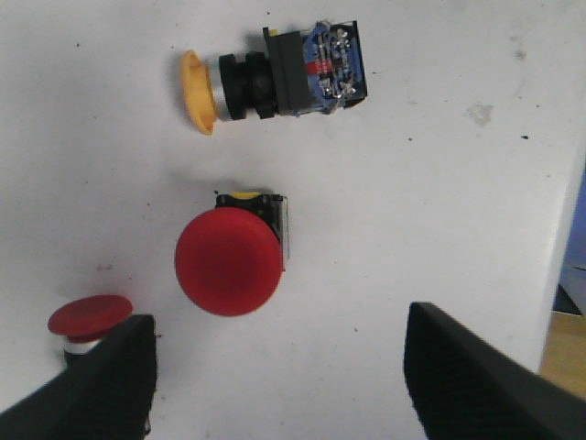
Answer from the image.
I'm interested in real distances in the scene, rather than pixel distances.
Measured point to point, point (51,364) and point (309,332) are 140 mm apart.
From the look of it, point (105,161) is 230 mm from the camera.
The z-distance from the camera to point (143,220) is 231 mm.
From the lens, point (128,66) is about 224 mm away.
